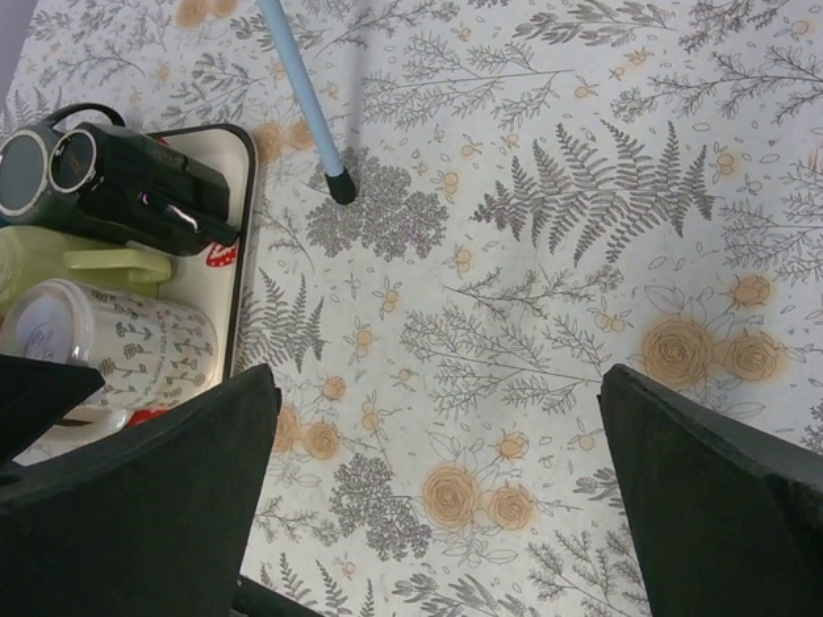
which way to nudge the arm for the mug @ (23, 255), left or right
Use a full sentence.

To line up with the mug @ (23, 255), the gripper must shift left.

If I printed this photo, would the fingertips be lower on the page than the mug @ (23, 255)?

Yes.

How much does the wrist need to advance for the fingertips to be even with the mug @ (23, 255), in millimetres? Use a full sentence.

Projected onto the approach axis, the distance from the fingertips to the mug @ (23, 255) comes to 204 mm.

